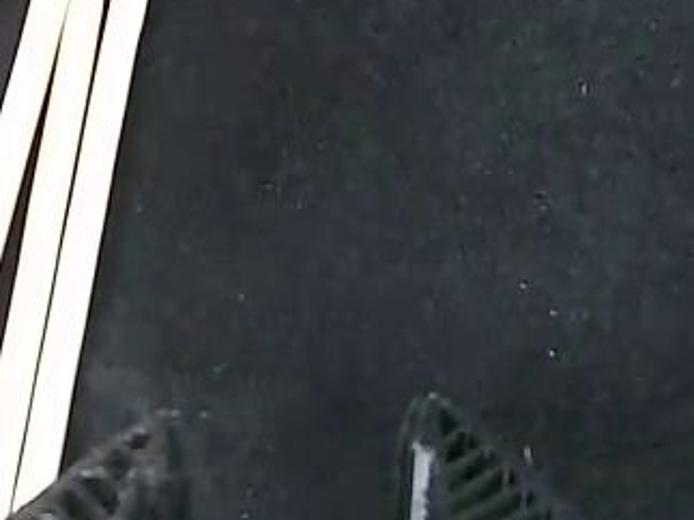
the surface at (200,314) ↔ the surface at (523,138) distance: 6 cm
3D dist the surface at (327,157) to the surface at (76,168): 4 cm
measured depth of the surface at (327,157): 17 cm
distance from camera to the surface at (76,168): 16 cm
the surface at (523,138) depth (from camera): 17 cm
